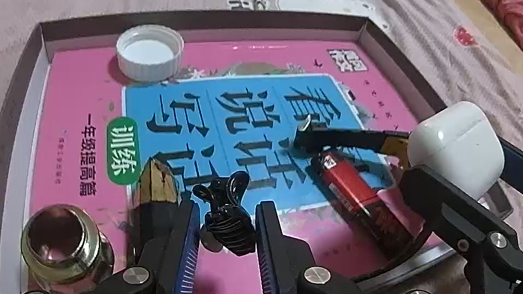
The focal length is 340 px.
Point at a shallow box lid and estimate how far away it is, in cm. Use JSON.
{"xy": [18, 99], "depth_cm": 18.4}
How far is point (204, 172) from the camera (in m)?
0.192
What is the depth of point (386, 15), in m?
0.388
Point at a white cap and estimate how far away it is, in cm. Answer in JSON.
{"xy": [150, 52], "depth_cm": 24.2}
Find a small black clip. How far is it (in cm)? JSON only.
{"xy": [228, 219], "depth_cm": 11.8}
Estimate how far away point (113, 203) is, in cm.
17.0
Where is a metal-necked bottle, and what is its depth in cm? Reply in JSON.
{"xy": [61, 244], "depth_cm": 11.8}
